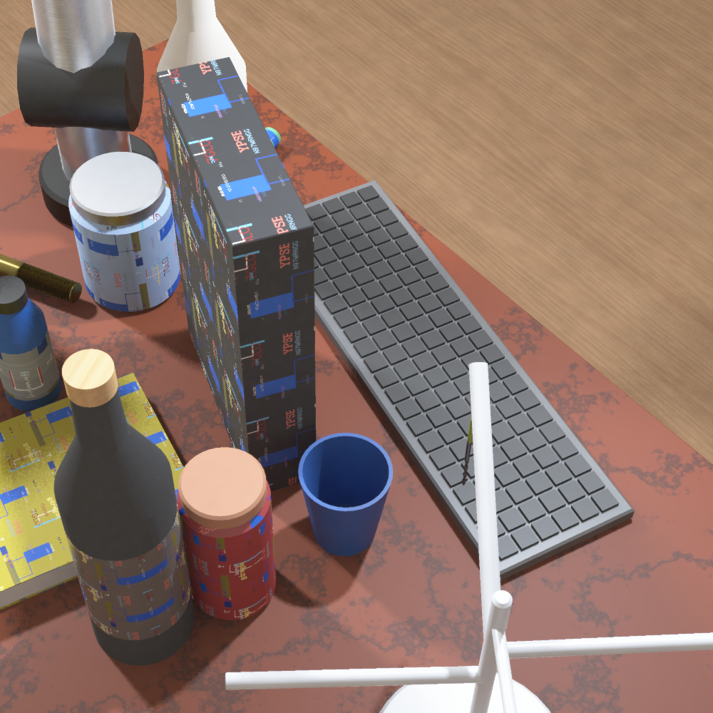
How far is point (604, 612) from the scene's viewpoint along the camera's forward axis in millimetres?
995

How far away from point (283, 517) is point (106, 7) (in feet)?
1.513

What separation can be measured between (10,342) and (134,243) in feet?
0.464

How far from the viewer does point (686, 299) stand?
223.2cm

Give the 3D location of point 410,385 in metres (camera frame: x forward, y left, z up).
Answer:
(1.111, -0.046, -0.025)

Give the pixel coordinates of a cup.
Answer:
(345,484)

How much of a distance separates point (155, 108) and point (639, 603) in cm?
72.1

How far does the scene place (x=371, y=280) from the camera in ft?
3.902

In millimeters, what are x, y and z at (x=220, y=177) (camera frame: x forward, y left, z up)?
(873, 91, 120)

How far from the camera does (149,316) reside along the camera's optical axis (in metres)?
1.178

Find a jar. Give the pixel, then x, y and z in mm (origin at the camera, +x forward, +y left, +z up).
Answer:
(227, 532), at (888, 88, -121)

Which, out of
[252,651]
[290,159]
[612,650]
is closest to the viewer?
[612,650]

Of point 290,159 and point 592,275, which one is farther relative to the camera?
point 592,275

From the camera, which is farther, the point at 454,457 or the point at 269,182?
the point at 454,457

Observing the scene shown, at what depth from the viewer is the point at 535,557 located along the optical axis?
1.010 metres

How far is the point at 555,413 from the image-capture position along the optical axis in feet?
3.602

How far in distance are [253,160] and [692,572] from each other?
18.51 inches

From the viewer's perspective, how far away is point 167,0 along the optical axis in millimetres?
2753

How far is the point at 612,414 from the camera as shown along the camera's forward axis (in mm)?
1116
